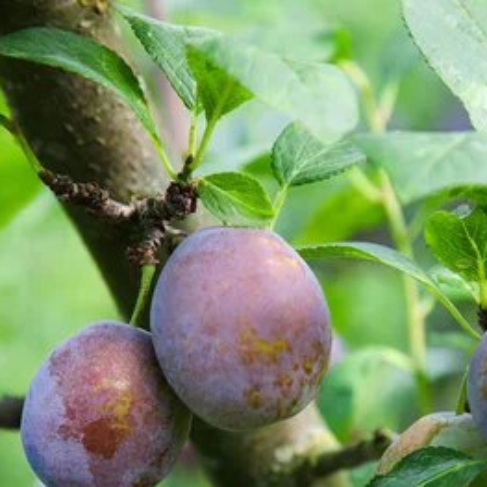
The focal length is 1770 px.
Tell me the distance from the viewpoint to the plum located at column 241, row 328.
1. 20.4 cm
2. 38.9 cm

2

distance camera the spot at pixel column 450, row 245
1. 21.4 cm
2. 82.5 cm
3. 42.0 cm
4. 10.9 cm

3

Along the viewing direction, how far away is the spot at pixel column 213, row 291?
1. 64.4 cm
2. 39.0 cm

2

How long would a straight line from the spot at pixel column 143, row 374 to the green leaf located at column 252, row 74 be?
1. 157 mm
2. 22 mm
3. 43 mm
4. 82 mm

4

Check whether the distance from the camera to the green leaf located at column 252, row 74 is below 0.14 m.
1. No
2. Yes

1

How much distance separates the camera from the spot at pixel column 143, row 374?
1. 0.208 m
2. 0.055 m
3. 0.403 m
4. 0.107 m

3

